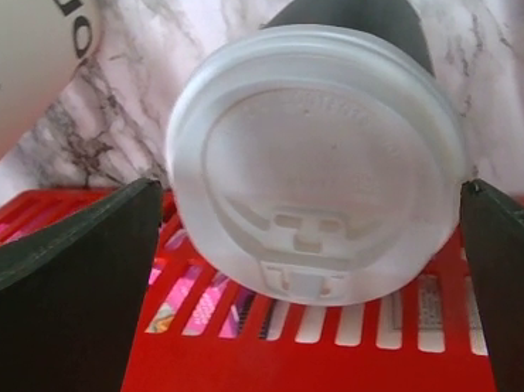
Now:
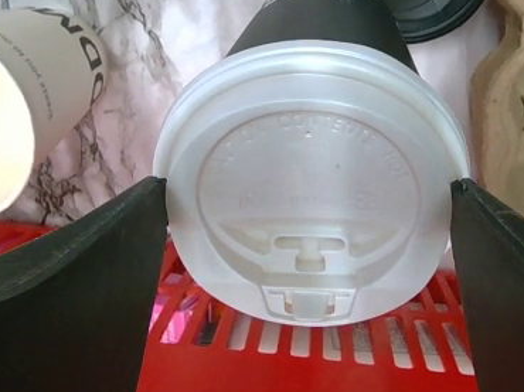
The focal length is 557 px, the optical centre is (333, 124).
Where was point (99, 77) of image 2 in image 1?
[82, 21]
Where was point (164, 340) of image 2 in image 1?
[191, 328]
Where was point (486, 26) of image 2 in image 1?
out of view
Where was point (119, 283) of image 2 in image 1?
on the gripper
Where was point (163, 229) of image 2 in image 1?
on the gripper
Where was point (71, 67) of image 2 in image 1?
[27, 18]
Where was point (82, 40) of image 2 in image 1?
out of view
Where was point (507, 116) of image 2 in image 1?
out of view
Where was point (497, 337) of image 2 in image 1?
on the gripper
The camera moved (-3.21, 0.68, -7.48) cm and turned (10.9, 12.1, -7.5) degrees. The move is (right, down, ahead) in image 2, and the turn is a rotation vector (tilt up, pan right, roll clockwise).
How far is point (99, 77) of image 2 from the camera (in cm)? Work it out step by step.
Match in image 1: (82, 21)
Lens distortion: small
Without the rotation = (82, 21) rotated by (-10.9, -12.1, 7.5) degrees = (-57, 79)
Parallax in x = -57 - 99 = -156 px
Pixels from centre = -57 - 333 = -390 px
Depth = (focal length · move right - pixels from centre · move ahead) / parallax = (557 · (-3.21) - (-390) · (-7.48)) / (-156) = (-1787.97 - 2917.2) / (-156) = -4705.17 / (-156) = 30.2 cm
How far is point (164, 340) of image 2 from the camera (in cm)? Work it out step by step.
Match in image 1: (191, 328)
Lens distortion: small
Without the rotation = (191, 328) rotated by (-10.9, -12.1, 7.5) degrees = (-5, 452)
Parallax in x = -5 - 164 = -169 px
Pixels from centre = -5 - 333 = -338 px
Depth = (focal length · move right - pixels from centre · move ahead) / parallax = (557 · (-3.21) - (-338) · (-7.48)) / (-169) = (-1787.97 - 2528.24) / (-169) = -4316.21 / (-169) = 25.5 cm
